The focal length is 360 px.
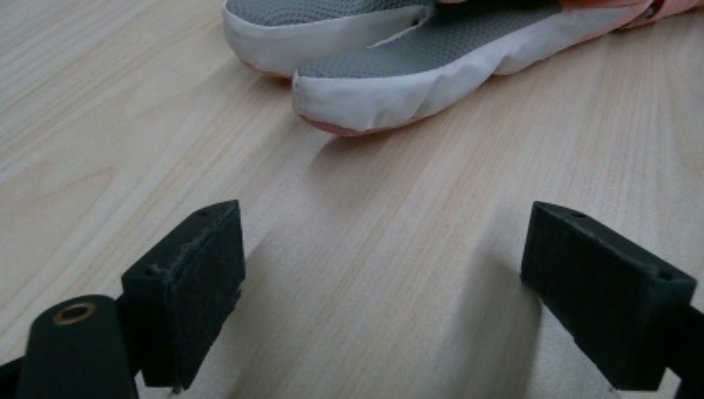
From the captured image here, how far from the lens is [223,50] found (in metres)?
0.146

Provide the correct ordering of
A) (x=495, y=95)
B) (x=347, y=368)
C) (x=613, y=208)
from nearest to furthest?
(x=347, y=368), (x=613, y=208), (x=495, y=95)

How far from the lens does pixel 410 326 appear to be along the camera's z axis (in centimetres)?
9.6

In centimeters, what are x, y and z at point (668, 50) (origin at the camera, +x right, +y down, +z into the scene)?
(13.2, -6.1, 14.8)

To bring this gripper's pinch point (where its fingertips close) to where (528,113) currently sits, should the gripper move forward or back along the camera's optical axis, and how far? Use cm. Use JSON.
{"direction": "forward", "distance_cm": 1.9}

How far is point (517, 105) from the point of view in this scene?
0.437ft

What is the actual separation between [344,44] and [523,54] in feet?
0.211

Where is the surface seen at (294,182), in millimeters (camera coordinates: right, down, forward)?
(-18, -5, 117)

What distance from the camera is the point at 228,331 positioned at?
0.095 meters

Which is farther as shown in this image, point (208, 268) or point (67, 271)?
point (67, 271)

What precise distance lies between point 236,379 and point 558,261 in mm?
81

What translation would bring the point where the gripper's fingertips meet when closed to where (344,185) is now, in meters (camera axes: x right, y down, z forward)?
(-0.013, -0.011, 0.004)

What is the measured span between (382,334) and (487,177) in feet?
0.202

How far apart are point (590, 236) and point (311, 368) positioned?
0.070 metres

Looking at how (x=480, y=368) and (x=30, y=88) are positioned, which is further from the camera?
(x=30, y=88)

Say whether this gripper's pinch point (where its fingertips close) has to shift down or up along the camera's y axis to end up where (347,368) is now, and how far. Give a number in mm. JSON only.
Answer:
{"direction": "down", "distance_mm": 36}

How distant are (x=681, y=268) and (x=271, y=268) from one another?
120 mm

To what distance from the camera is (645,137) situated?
127mm

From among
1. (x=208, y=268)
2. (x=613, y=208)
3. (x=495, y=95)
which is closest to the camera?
(x=208, y=268)

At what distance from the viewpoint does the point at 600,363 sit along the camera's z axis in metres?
0.068

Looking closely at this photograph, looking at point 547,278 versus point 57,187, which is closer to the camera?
point 547,278

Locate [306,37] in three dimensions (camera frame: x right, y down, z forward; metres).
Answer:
(-0.014, -0.051, 0.114)

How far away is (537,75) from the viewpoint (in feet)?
0.462

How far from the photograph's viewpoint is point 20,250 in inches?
4.15

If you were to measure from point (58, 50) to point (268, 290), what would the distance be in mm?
137

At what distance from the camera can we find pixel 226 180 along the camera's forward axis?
0.117m

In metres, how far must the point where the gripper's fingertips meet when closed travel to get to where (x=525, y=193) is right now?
0.047
